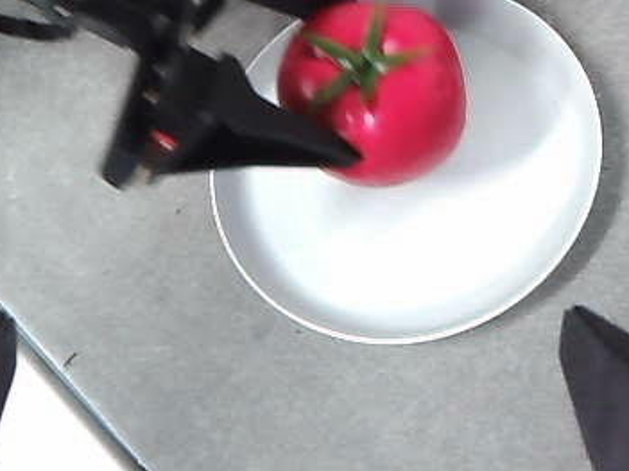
fingers to the tomato at 373,94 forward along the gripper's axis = 18 centimeters
fingers to the plate at 525,199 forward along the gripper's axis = 23 centimeters
the plate at 525,199 horizontal side vs hand = Right
